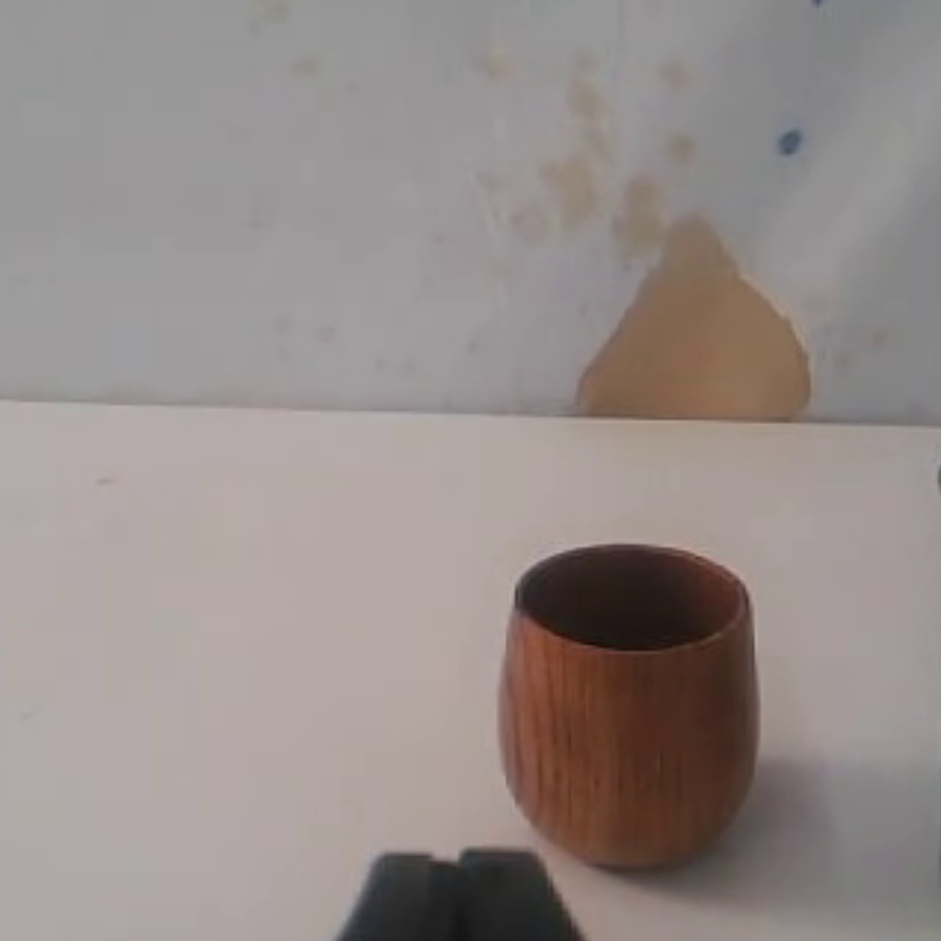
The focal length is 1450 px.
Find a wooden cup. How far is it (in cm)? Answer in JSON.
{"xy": [628, 676], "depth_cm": 37.6}
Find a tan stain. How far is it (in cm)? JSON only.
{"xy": [702, 344], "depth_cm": 71.2}
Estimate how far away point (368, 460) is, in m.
0.699
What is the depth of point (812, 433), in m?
0.716
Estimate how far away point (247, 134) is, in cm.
69.4
